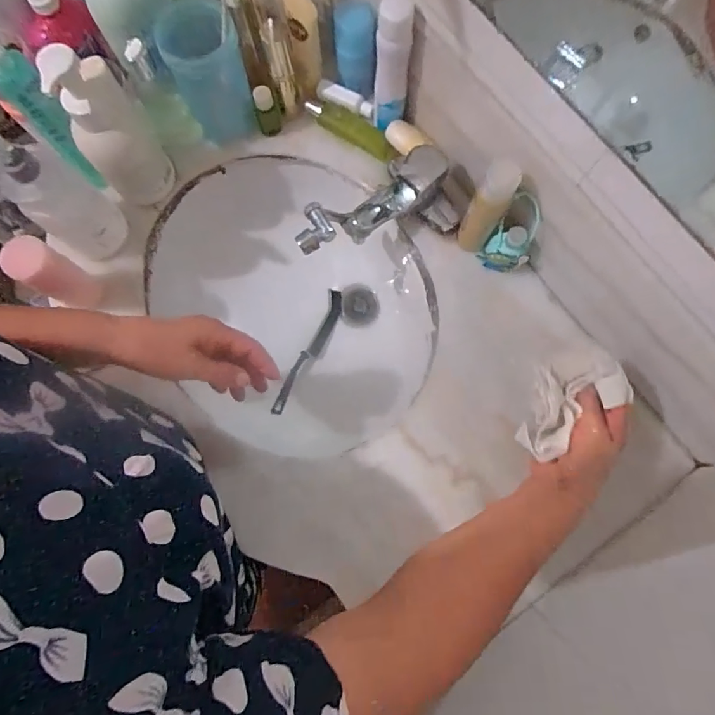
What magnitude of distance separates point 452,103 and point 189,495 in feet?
1.636

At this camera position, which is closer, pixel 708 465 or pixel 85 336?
pixel 85 336

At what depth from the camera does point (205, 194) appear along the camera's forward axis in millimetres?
686

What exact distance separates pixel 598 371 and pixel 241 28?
558 millimetres

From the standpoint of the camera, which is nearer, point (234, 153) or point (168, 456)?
point (168, 456)

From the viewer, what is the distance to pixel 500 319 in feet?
1.850

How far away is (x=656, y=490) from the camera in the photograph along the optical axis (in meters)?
0.532

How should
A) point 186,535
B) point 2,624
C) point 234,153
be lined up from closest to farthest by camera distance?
point 2,624 < point 186,535 < point 234,153

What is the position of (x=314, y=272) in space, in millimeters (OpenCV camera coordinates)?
(-70, -140, 770)

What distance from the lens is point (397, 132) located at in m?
0.588

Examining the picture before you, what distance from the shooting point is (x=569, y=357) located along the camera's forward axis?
1.565 feet

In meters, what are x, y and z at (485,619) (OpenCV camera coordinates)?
(0.094, 0.194, 0.347)

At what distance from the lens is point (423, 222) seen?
1.964ft

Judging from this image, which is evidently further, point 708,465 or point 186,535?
point 708,465

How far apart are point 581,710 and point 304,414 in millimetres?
444

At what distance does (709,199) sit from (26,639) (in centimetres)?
84.6

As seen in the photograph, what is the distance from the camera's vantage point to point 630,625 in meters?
0.397

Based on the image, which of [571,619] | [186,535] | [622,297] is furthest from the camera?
[622,297]

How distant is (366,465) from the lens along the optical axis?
0.558 m

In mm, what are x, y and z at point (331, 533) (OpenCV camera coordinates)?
(-30, 203, 542)

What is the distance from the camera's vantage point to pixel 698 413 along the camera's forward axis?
0.494 meters

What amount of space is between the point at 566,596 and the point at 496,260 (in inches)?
14.55

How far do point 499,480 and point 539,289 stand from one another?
0.767ft
